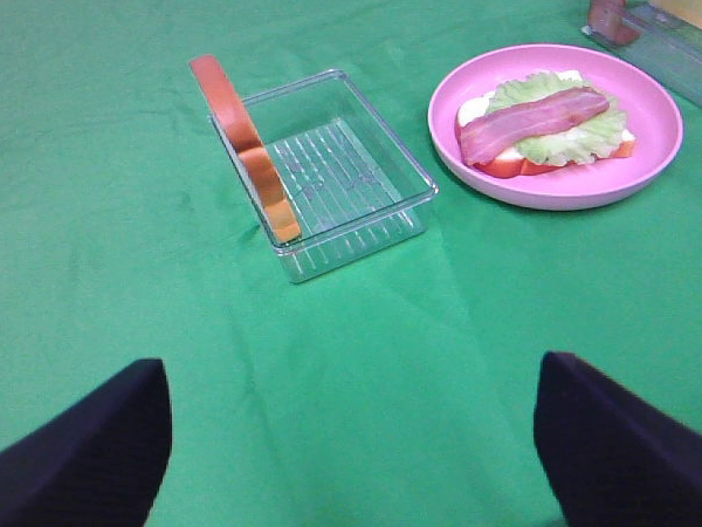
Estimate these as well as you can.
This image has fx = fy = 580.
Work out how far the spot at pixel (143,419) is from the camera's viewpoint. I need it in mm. 106 millimetres.
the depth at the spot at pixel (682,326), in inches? 16 inches.
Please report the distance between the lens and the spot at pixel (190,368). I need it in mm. 409 millimetres.
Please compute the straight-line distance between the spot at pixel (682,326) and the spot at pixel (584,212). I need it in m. 0.12 metres.
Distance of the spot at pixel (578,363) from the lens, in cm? 11 centimetres.
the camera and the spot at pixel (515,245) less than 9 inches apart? No.
